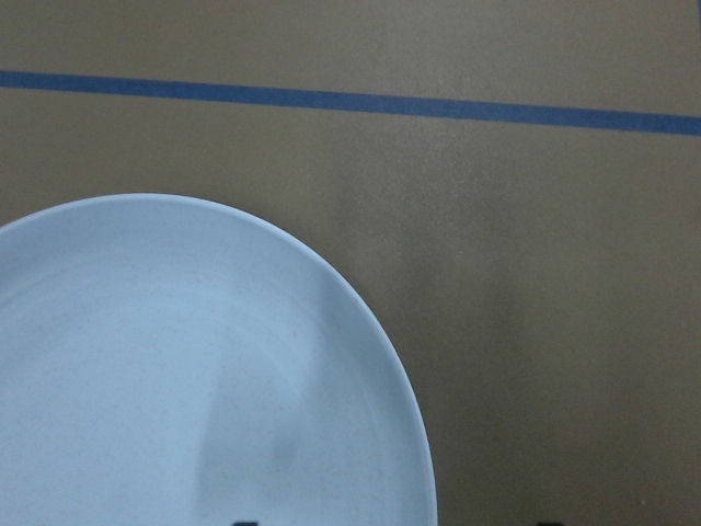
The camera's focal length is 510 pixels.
> Which one's nearer, point [229, 112] or point [599, 292]?
A. point [599, 292] B. point [229, 112]
A
> how far away is point [159, 103] from point [599, 292]
A. 22 cm B. 44 cm
A
> depth of point [111, 54]
A. 87 cm B. 26 cm C. 48 cm
B
> What's the 3D distance point [305, 95] to point [229, 112]?
A. 4 cm B. 8 cm
A
> I'd like to know the distance between point [474, 173] and point [47, 147].
A. 44 cm B. 21 cm
B
> What's the camera's distance to point [47, 147]?
A. 45 cm B. 25 cm C. 81 cm
B
> What distance is point [159, 103] from the camera at?
A. 82 cm B. 45 cm C. 25 cm
C
> Point [474, 173] is less than 10 cm from camera, true?
A. No B. Yes
A
